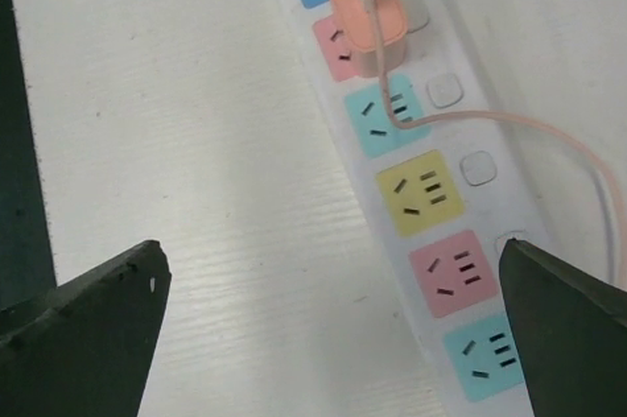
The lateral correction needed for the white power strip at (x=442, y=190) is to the right.
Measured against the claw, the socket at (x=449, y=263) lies right.
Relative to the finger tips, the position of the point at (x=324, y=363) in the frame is lower.
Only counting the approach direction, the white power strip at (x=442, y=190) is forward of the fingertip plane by 85 millimetres.
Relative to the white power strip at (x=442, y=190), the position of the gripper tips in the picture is lower.
